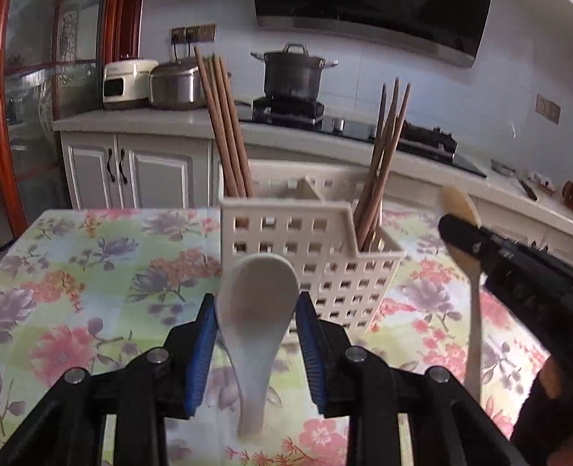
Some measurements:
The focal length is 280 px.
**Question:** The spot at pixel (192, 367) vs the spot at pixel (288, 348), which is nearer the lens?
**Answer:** The spot at pixel (192, 367), it seems.

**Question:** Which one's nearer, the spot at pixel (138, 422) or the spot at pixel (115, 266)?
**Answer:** It's the spot at pixel (138, 422).

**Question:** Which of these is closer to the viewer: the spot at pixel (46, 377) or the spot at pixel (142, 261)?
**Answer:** The spot at pixel (46, 377) is the nearer one.

